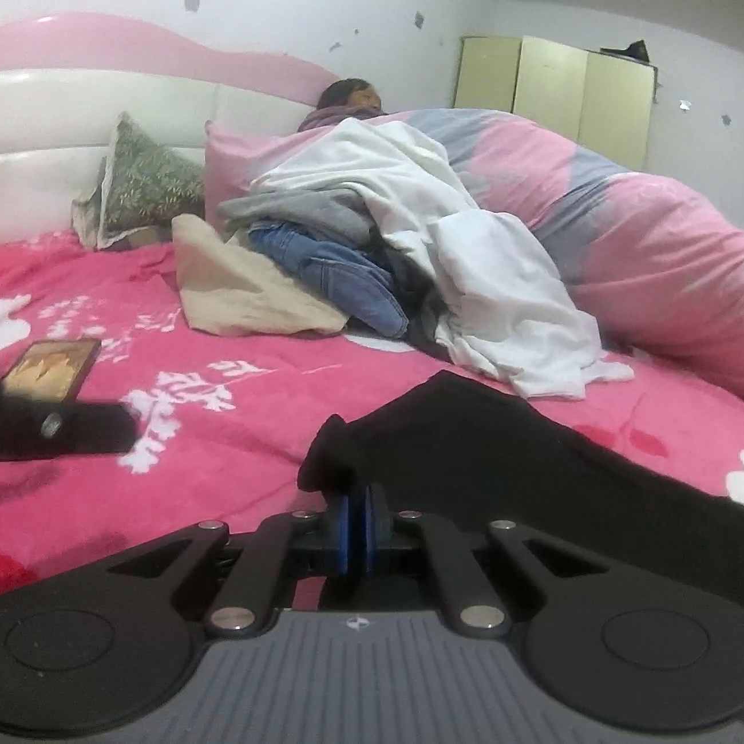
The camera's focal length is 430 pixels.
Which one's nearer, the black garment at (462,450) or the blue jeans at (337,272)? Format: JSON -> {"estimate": "black garment"}
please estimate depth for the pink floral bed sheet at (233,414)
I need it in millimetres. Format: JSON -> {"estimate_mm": 280}
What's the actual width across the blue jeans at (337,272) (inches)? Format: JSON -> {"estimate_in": 2.4}
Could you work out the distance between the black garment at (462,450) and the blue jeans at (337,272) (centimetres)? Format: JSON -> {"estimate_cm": 25.8}
